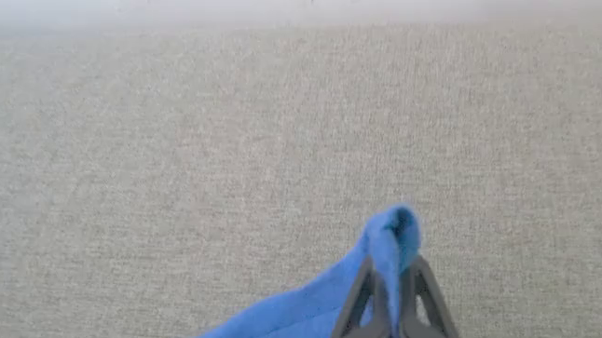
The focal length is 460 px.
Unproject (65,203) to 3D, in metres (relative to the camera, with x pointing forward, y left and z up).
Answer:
(0.252, 0.114, -0.018)

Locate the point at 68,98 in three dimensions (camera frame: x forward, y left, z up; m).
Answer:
(0.303, 0.133, 0.040)

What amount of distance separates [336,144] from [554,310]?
4.96 inches

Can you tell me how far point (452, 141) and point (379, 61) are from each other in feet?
0.227

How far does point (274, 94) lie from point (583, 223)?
17.1cm

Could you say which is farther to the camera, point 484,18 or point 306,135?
point 484,18

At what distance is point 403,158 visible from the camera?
21.8 centimetres

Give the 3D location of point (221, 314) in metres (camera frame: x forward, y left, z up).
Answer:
(0.197, 0.033, -0.060)

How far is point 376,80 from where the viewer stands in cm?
25.2

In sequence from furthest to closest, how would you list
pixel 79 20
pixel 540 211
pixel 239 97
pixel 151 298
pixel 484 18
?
pixel 79 20, pixel 484 18, pixel 239 97, pixel 151 298, pixel 540 211

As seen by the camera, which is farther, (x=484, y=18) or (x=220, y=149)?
(x=484, y=18)

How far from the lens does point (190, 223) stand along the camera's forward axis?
0.226 meters

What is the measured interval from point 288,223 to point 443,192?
72 millimetres

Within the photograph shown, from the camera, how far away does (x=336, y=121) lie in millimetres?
241

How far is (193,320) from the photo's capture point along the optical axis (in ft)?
0.651

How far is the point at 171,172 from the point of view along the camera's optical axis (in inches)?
9.73

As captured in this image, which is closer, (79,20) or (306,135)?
(306,135)

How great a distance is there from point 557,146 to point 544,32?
8.4cm

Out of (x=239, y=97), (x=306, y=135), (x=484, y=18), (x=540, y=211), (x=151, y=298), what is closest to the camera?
(x=540, y=211)

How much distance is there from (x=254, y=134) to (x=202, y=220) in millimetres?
52

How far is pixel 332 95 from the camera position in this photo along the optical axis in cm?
25.3

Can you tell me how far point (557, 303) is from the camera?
164mm

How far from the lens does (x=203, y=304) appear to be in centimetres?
20.1
